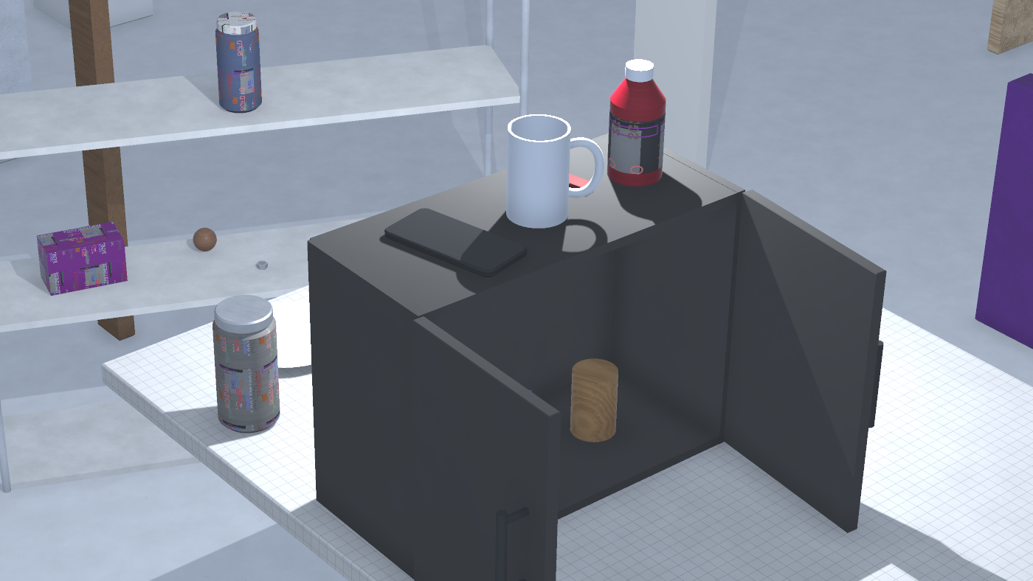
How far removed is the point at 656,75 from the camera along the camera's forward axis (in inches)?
182.63

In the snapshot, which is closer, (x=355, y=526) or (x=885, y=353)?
(x=355, y=526)

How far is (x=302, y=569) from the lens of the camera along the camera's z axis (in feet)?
11.543

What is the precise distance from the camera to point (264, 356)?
2528 mm

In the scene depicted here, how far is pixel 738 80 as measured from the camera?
5134 millimetres

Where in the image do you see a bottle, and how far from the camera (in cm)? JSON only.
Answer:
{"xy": [636, 127], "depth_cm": 238.2}

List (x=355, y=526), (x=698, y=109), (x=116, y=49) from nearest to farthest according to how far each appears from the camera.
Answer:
(x=355, y=526) → (x=698, y=109) → (x=116, y=49)

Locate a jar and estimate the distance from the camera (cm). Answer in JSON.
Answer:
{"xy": [246, 363], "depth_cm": 252.2}

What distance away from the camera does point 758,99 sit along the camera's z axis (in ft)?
16.556

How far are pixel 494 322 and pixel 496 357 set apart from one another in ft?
0.157

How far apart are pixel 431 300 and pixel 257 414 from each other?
439 millimetres

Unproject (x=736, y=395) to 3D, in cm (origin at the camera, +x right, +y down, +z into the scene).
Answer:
(24.8, 11.9, 252.6)

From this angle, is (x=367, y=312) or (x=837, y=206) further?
(x=837, y=206)

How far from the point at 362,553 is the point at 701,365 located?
17.96 inches

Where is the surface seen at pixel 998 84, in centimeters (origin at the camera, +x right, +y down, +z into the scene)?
(111.0, -47.5, 513.9)

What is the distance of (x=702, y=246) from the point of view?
248.4 cm

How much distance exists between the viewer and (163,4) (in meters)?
5.463

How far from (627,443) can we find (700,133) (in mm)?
2126

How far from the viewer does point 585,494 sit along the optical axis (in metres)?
2.462
